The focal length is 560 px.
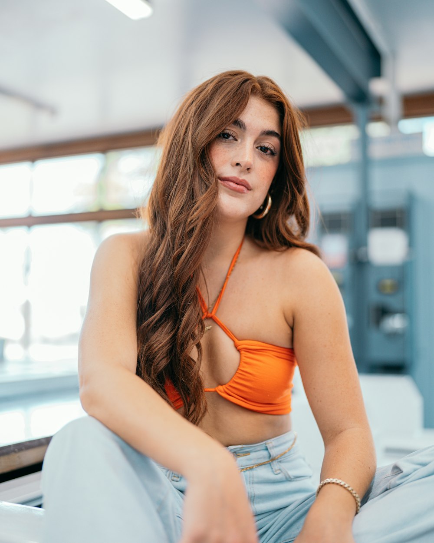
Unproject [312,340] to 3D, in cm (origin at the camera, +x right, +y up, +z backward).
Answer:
(21, -16, -126)

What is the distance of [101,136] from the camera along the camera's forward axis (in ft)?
22.0

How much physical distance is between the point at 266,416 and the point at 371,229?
4.19m

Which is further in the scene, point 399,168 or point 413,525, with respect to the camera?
point 399,168

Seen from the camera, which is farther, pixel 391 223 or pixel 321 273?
pixel 391 223

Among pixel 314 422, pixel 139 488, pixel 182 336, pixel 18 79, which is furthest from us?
pixel 18 79

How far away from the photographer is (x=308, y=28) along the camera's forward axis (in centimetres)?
314

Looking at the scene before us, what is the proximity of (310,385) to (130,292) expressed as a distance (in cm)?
45

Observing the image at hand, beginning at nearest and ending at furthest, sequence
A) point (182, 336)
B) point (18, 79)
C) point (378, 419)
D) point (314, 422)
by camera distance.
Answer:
point (182, 336) < point (314, 422) < point (378, 419) < point (18, 79)

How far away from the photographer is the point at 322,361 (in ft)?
4.11

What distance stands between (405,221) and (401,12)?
1884mm

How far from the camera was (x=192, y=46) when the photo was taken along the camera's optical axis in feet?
14.6

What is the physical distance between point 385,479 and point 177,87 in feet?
16.2

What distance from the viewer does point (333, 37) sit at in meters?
3.41

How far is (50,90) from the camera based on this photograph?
5.36 m

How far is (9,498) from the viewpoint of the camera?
138 centimetres

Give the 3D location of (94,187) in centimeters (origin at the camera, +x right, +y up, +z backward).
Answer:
(-143, 98, -658)

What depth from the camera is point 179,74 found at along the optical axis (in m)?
5.10

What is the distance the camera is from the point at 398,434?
3.68m

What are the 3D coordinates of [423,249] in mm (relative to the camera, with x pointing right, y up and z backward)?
(1906, 202, -5188)

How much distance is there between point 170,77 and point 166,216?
420cm

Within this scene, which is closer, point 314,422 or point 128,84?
point 314,422

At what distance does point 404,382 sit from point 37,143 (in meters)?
3.97
